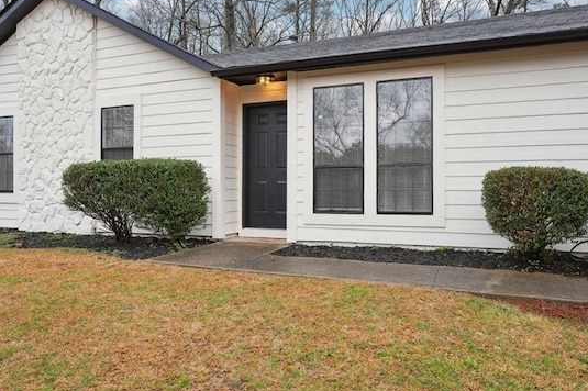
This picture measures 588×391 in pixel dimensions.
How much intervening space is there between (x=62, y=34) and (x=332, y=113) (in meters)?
5.50

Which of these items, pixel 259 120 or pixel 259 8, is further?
pixel 259 8

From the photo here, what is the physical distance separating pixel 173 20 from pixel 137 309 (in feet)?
54.6

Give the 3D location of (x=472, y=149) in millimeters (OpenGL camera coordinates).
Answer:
(2293, 585, -5203)

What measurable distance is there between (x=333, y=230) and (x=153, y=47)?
4.37m

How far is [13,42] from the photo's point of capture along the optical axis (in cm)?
826

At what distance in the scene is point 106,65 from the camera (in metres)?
7.34

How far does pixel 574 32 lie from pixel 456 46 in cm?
123

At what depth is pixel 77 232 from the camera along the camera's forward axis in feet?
24.5

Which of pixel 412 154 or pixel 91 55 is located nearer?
pixel 412 154

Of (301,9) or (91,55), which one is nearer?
(91,55)

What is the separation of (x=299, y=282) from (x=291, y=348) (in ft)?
4.66

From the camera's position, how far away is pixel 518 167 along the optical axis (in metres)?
4.33

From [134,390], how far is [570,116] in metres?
5.31

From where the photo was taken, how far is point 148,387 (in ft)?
6.91

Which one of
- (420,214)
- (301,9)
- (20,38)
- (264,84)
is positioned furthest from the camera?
(301,9)

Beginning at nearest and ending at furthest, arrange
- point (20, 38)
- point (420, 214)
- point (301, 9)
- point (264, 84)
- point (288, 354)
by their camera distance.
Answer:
point (288, 354)
point (420, 214)
point (264, 84)
point (20, 38)
point (301, 9)

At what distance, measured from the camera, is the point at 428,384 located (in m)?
2.06

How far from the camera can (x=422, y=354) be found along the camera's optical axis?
2381 millimetres

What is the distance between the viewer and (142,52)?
7.06 meters

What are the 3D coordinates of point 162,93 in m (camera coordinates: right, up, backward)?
(-2.23, 1.72, -6.90)

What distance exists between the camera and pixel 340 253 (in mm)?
5322

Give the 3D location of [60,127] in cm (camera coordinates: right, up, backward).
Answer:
(-433, 125, -759)
